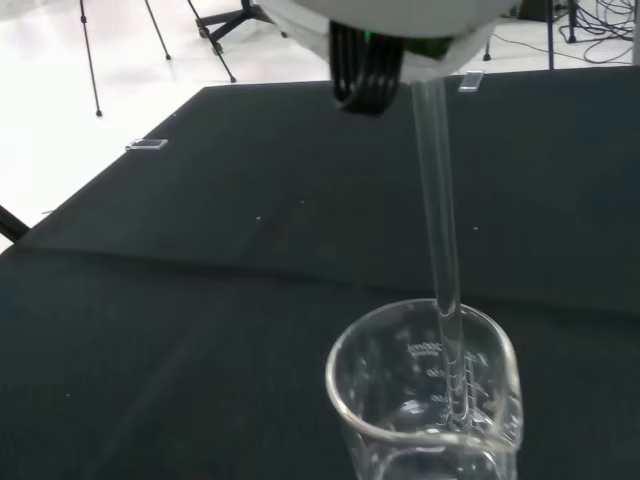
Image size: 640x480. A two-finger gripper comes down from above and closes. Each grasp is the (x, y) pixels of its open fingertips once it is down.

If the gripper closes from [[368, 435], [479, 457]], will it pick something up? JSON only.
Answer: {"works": false, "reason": "too_narrow"}

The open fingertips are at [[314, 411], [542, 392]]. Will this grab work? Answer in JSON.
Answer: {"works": true}

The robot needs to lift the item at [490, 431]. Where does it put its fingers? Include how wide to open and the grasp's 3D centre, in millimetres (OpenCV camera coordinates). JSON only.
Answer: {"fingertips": [[312, 426], [543, 395]], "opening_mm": 88, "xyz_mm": [39, 65, 235]}

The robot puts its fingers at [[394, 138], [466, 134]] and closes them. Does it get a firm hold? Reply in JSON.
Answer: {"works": true}

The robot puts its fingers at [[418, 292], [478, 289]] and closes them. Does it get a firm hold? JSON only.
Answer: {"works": false, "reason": "finger_hits_object"}

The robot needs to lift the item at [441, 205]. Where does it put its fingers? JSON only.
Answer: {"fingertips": [[413, 232], [467, 225]]}

